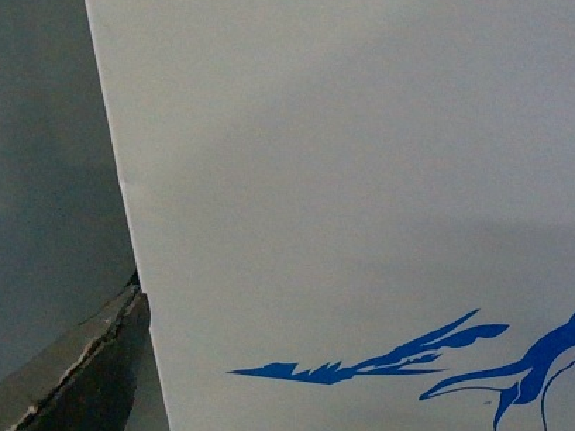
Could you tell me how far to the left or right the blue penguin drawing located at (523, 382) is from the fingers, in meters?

It comes to 0.072 m to the right.

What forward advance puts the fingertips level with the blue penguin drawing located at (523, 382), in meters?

0.078 m.

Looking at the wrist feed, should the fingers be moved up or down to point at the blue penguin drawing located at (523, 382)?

Looks like down.

